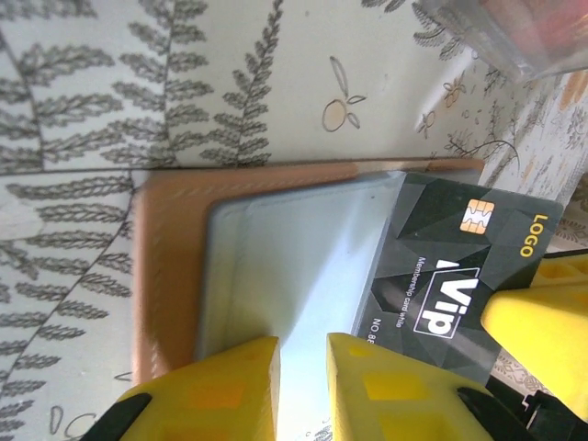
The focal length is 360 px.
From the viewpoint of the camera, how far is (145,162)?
6.0 cm

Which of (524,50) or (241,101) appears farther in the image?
(524,50)

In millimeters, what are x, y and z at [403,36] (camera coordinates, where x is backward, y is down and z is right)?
(-95, -49, 28)

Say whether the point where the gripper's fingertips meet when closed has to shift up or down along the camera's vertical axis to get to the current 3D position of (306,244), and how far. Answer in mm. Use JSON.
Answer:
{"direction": "up", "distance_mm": 28}

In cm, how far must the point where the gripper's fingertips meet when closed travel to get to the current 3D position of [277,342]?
1.0

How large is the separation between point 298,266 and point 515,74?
0.446 ft

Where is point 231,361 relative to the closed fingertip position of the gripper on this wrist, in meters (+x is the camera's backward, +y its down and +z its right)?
(0.018, -0.005, -0.016)

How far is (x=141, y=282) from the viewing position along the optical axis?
66mm

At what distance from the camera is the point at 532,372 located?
11.6cm

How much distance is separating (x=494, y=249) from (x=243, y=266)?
8.5 cm

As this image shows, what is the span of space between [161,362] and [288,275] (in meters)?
0.035

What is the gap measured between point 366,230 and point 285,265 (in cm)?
3.3

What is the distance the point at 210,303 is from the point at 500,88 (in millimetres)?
157

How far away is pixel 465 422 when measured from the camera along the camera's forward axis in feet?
0.176

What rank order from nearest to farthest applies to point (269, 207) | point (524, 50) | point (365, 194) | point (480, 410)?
point (480, 410)
point (269, 207)
point (365, 194)
point (524, 50)

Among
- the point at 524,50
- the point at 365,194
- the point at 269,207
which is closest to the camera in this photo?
the point at 269,207

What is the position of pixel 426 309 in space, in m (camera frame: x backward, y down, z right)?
(-0.123, 0.030, 0.045)

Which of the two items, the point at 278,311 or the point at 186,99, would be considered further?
the point at 278,311

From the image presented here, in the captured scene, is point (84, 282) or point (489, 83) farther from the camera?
point (489, 83)

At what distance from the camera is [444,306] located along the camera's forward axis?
12.3cm

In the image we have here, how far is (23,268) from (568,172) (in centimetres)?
50.3

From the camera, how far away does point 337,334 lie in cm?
8.8

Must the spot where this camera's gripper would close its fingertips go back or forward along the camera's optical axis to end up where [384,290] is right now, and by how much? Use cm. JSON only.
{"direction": "forward", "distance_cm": 2.8}

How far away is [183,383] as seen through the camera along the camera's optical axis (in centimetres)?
6.7

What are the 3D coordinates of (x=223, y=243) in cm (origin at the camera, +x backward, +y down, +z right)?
(-7.2, 0.4, -1.5)

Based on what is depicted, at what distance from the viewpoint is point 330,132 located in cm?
8.9

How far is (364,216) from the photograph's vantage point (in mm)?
105
